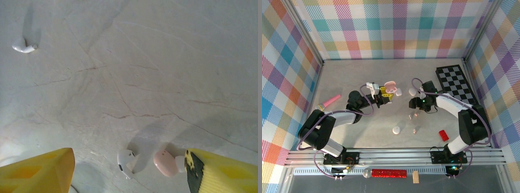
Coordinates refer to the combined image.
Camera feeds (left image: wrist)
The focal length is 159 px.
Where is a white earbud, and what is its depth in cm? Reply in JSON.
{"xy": [126, 163], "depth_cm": 14.7}
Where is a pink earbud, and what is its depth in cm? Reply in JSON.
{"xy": [166, 163], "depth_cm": 12.6}
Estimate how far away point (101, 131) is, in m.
0.165
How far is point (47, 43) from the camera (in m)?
0.174
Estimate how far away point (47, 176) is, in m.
0.065
